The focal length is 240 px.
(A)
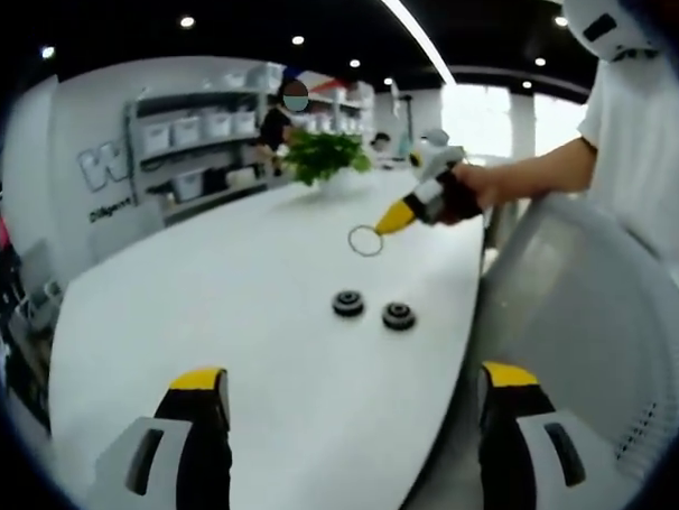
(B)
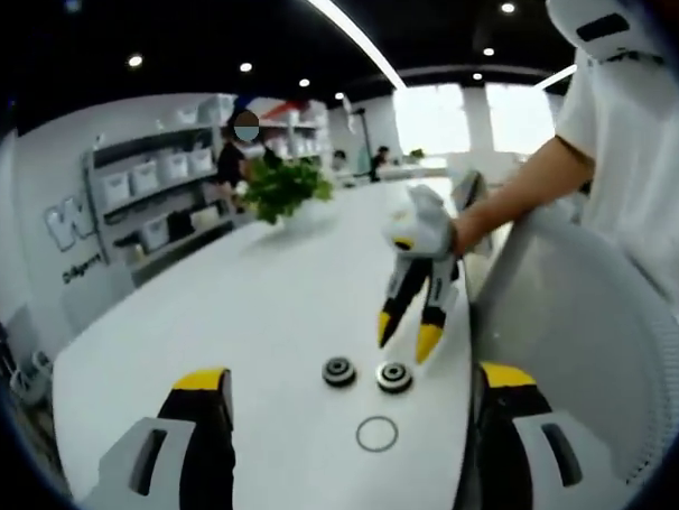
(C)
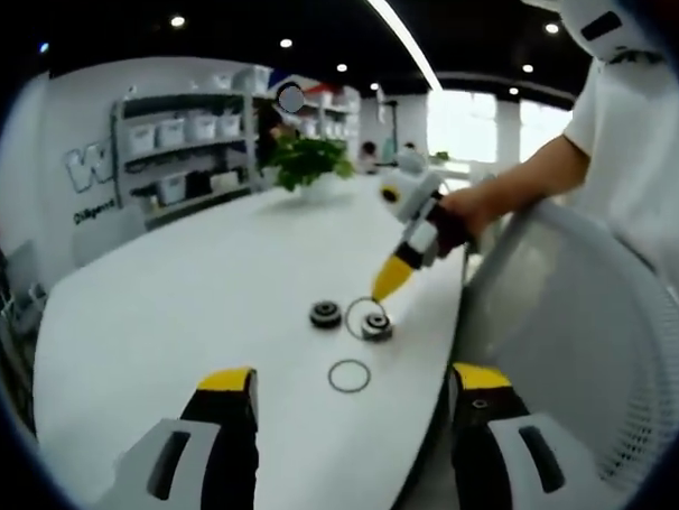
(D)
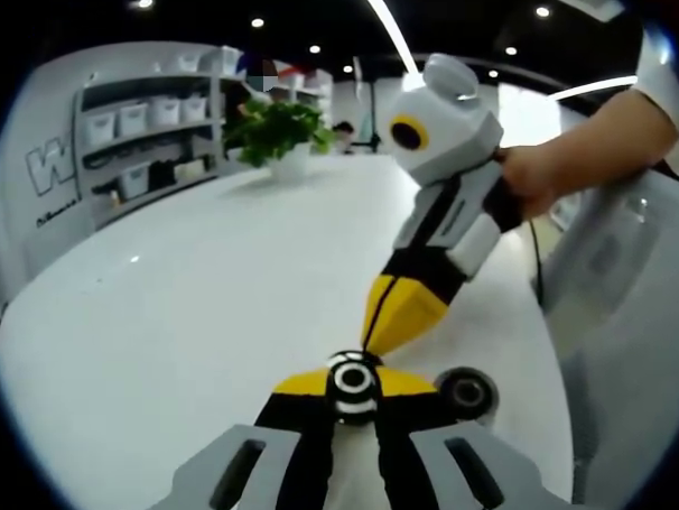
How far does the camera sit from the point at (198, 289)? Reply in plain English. About 230 millimetres from the camera.
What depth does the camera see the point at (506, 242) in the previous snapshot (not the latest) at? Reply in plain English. 301 millimetres, roughly.
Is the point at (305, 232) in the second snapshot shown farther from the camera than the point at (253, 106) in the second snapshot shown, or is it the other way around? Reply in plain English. the point at (253, 106) in the second snapshot shown
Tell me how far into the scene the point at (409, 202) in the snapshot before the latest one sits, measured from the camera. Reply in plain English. It's about 279 millimetres away.
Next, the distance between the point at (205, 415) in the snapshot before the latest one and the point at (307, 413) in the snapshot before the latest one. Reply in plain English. Somewhere around 157 millimetres.
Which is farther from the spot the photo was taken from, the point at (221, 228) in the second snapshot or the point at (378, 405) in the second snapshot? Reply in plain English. The point at (221, 228) in the second snapshot is further away.
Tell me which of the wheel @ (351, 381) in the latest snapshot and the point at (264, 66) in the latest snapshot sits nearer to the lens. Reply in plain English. The wheel @ (351, 381) in the latest snapshot sits closer.
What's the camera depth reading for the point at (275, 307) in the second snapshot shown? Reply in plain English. Maybe 472 millimetres.
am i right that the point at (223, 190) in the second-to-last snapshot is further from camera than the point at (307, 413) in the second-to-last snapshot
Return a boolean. True
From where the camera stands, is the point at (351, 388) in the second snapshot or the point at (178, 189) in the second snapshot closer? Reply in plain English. The closer one is the point at (351, 388) in the second snapshot.
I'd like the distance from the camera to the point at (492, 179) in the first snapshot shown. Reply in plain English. Somewhere near 277 millimetres.
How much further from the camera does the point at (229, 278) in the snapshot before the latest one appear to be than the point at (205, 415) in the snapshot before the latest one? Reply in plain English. Close to 370 millimetres.
